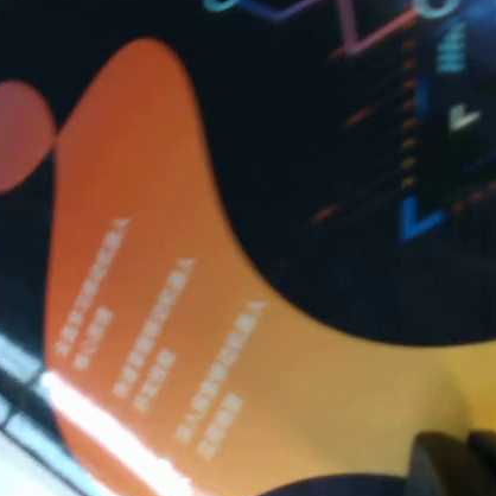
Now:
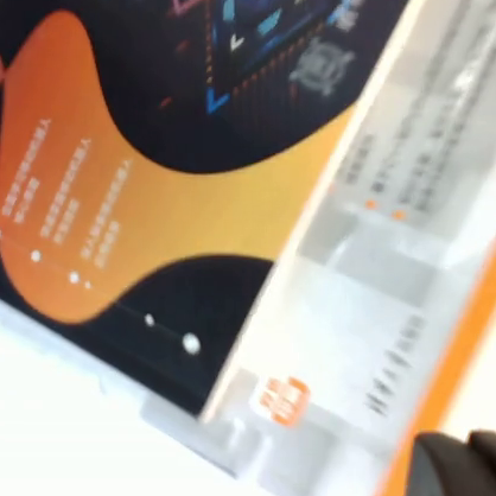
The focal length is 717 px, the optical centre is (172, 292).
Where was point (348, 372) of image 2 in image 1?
out of view
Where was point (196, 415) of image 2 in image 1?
out of view
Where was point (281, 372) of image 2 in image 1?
out of view
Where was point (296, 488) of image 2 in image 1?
out of view
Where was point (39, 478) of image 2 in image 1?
out of view
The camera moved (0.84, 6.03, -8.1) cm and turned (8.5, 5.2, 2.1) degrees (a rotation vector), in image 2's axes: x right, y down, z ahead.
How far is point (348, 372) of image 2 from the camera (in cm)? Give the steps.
In image 1: out of view, so can't triangulate
Depth by eye ≈ 22.2 cm
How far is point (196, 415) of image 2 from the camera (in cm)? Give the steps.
In image 1: out of view, so can't triangulate
Depth by eye ≈ 23.6 cm
